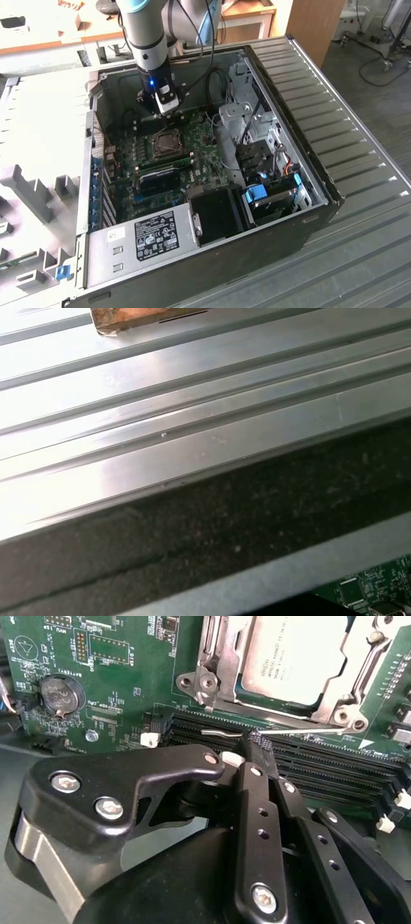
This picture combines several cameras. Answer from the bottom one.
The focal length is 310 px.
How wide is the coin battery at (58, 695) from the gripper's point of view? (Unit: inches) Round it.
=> It measures about 1 inch.
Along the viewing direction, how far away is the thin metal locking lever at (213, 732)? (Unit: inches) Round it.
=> Looks like 7 inches.
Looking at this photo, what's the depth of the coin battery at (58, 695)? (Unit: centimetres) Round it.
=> The coin battery at (58, 695) sits about 16 centimetres away.
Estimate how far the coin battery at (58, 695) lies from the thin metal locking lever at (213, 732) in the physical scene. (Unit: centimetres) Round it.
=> It's about 9 centimetres.
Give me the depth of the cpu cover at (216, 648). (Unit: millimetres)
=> It's roughly 141 millimetres from the lens.
